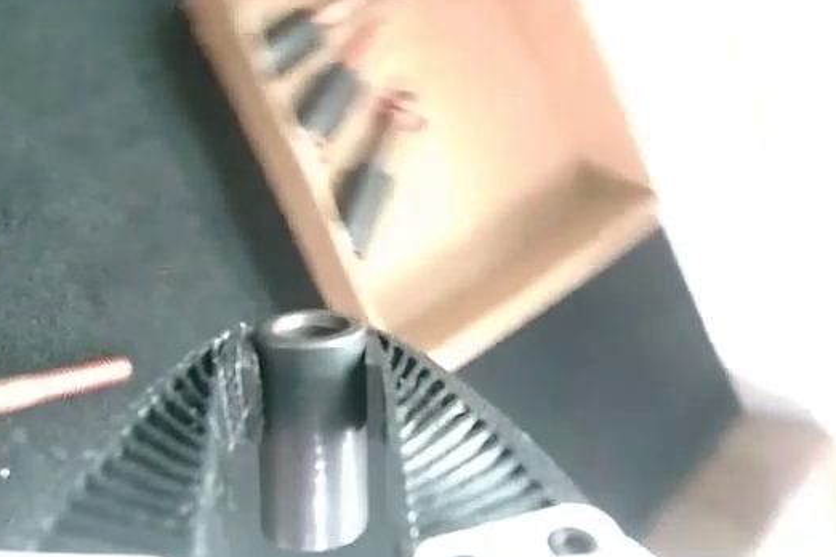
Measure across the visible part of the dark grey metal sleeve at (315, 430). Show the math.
Real size ~ 1.7 cm
Edge pixels: (263, 432), (366, 430)
Apparent size = sqrt((366 - 263)**2 + (432 - 430)**2) = 103 px
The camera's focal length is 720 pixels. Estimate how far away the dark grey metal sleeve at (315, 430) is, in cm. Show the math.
Distance from the camera = focal length * real size / apparent size = 720 * 1.7 / 103 = 11.9 cm
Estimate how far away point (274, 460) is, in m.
0.123
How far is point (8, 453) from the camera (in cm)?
22.3
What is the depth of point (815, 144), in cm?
31.7
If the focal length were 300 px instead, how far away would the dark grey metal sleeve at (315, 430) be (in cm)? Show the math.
Distance from the camera = focal length * real size / apparent size = 300 * 1.7 / 103 = 5.0 cm
